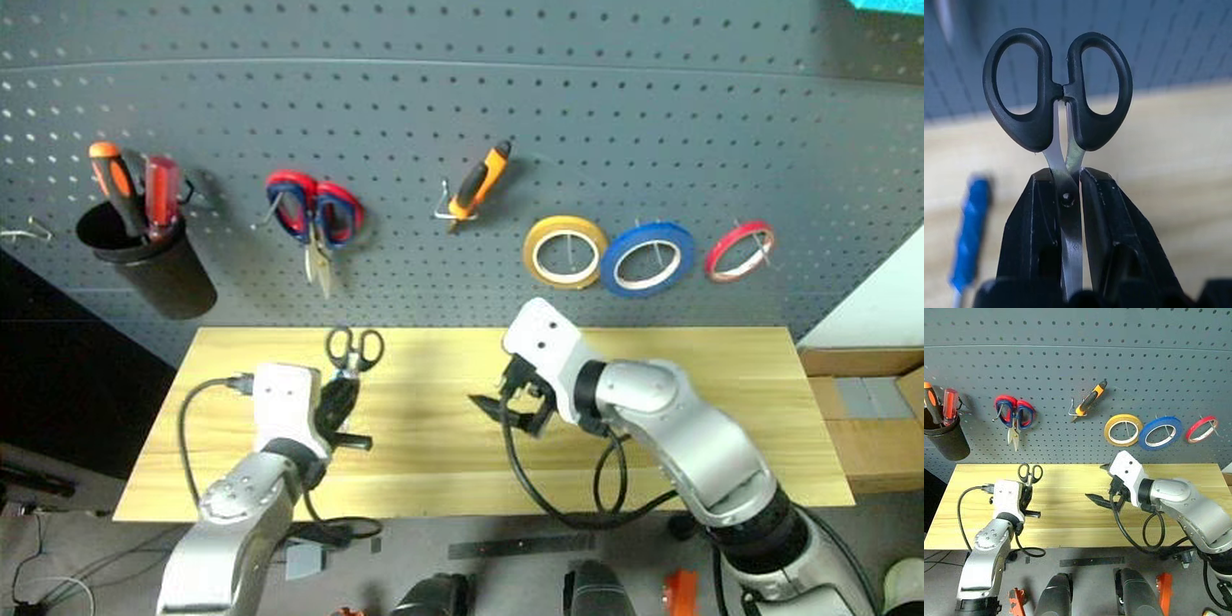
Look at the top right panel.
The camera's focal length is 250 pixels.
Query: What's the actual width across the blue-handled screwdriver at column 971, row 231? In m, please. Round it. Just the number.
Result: 0.02
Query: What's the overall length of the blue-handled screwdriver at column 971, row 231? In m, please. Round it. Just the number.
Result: 0.09
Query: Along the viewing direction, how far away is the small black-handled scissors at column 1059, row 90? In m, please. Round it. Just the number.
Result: 0.09
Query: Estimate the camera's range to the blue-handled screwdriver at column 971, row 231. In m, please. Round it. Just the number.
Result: 0.20
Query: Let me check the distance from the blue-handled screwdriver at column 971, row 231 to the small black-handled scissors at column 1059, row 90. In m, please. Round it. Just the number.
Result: 0.15
